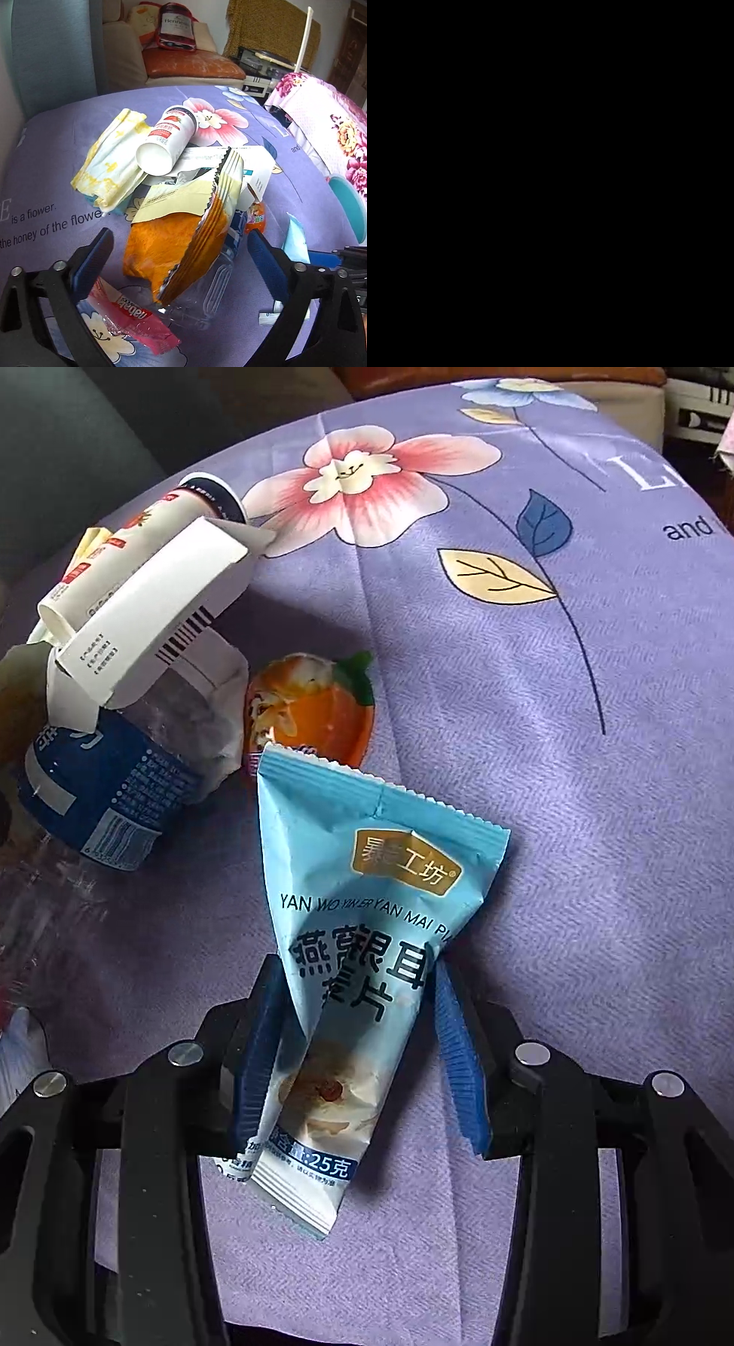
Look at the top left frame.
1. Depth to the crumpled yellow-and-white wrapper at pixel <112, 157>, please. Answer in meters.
0.187 m.
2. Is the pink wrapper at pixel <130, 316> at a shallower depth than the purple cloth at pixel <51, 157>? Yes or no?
Yes.
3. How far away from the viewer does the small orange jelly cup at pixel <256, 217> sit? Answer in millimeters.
190 mm.
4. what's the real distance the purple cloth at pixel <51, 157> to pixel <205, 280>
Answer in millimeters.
283 mm.
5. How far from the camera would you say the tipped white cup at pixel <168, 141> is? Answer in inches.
6.9 in.
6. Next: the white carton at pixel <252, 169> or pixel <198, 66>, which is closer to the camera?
The white carton at pixel <252, 169>.
